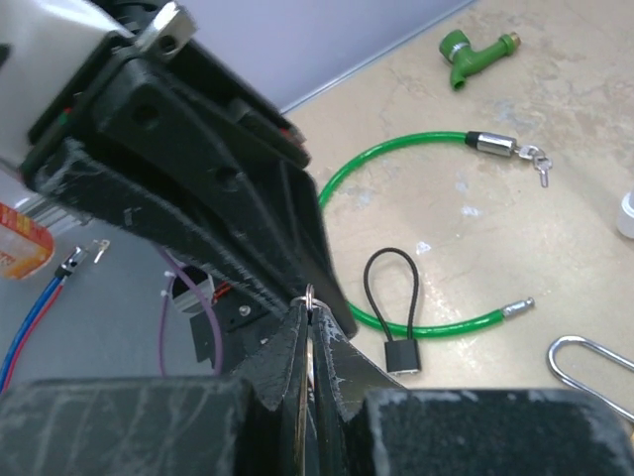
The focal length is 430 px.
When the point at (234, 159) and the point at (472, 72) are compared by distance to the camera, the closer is the point at (234, 159).
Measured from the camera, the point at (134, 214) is 15 centimeters away.
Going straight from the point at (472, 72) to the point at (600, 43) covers 16 centimeters.
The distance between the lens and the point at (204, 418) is 3 centimeters.
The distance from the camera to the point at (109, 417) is 3 centimeters.
